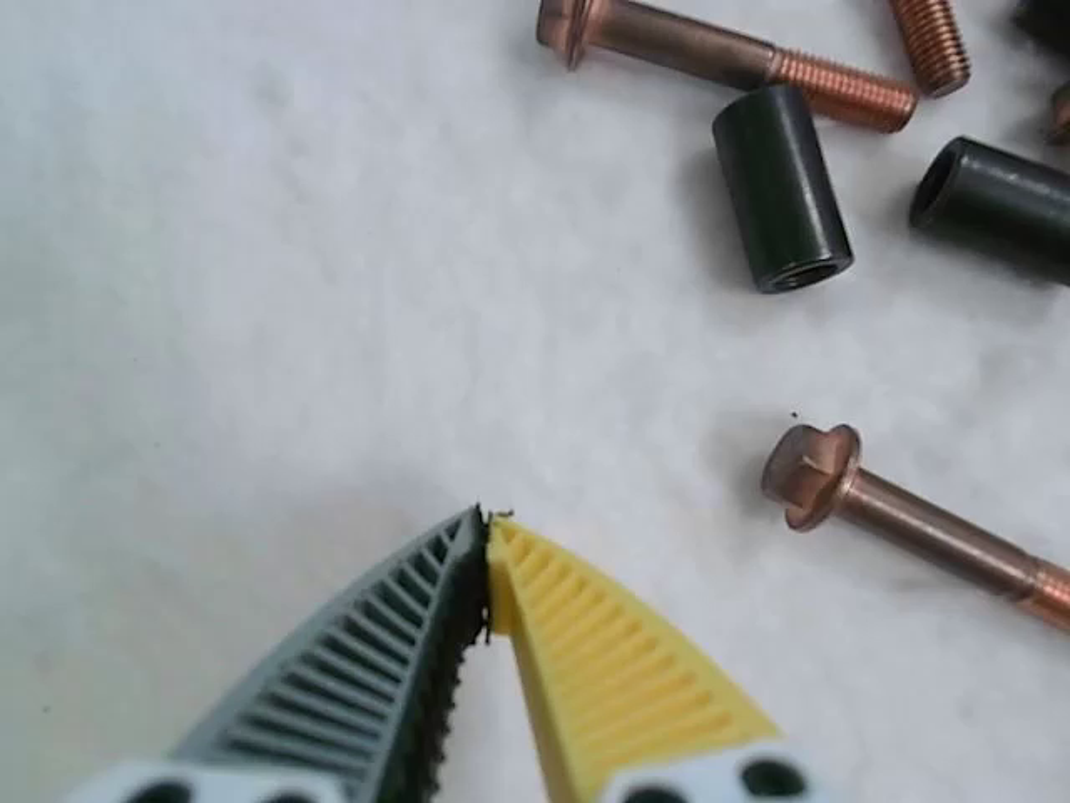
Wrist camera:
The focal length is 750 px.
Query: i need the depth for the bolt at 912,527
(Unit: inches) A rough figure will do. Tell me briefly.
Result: The estimated depth of the bolt at 912,527 from the camera is 5 in.
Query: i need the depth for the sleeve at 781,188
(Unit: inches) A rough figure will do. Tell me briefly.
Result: The estimated depth of the sleeve at 781,188 from the camera is 5 in.
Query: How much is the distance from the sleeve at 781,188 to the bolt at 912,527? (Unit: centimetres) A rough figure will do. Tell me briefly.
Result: The Euclidean distance from the sleeve at 781,188 to the bolt at 912,527 measures 6 cm.
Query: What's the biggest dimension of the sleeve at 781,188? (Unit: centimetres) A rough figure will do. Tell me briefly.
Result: The maximum extent of the sleeve at 781,188 is roughly 4 cm.
